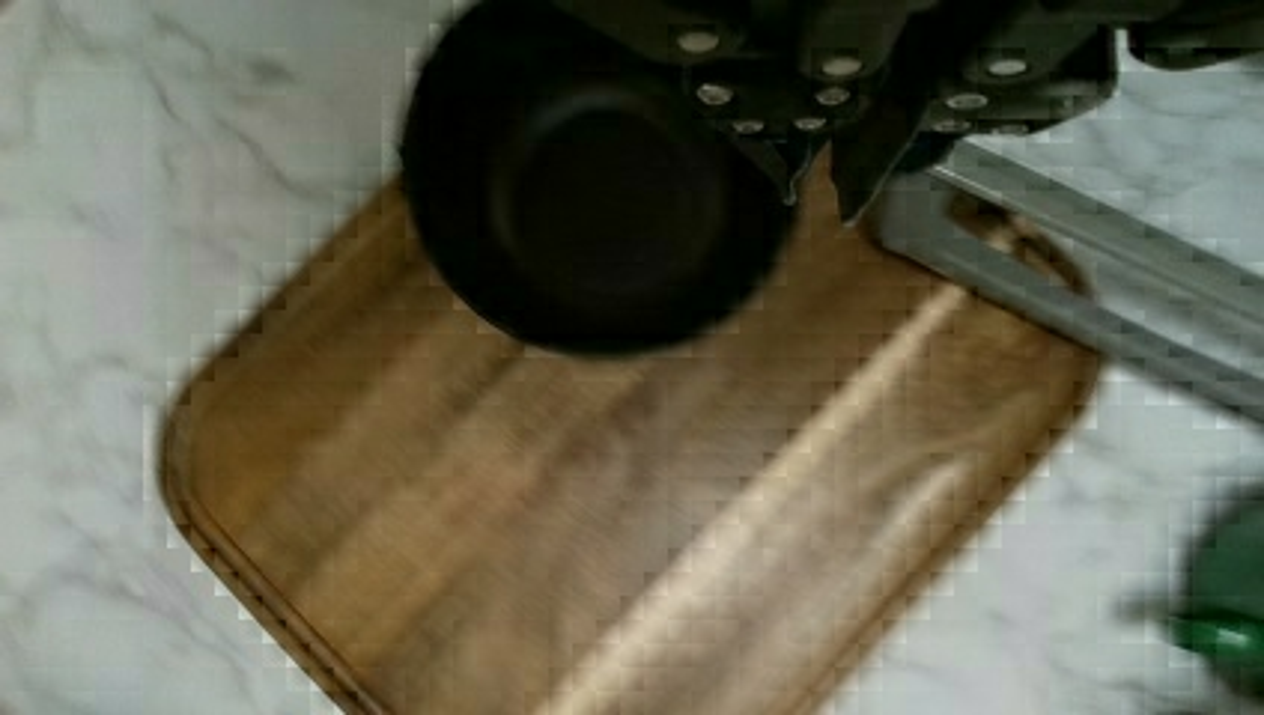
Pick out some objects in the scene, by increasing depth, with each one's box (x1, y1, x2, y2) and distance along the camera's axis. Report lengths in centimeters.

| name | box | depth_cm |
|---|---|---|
| gray metal frame | [882, 143, 1264, 426] | 42.8 |
| wooden cutting board | [161, 167, 1100, 715] | 43.2 |
| black bowl | [402, 0, 793, 355] | 44.8 |

